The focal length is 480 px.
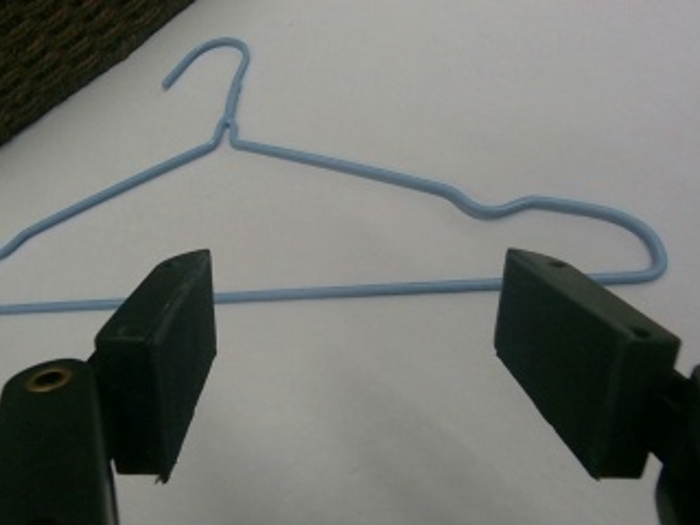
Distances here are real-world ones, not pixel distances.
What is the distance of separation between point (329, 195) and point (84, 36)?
22.0cm

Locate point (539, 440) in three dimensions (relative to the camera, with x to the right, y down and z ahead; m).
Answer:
(0.066, 0.063, 0.173)

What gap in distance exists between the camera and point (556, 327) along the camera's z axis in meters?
0.088

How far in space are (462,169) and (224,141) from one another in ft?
0.448

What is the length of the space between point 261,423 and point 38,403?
5.57 inches

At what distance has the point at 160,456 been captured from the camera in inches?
2.76

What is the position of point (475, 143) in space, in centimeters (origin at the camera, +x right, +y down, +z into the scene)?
(6.2, -5.9, 24.1)

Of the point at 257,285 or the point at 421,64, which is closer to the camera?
the point at 257,285

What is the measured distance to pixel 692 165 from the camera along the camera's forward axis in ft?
0.704

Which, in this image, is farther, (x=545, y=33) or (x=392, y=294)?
(x=545, y=33)

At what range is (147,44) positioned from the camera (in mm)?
337

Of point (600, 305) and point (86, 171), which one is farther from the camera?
point (86, 171)

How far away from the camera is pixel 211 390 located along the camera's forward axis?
0.203 m

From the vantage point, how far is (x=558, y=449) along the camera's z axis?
0.171 metres

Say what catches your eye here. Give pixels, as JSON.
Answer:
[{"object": "hanger", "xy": [287, 296]}]

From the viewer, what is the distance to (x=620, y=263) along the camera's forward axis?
0.653 ft

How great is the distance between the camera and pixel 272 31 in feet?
1.032

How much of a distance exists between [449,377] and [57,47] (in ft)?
1.053
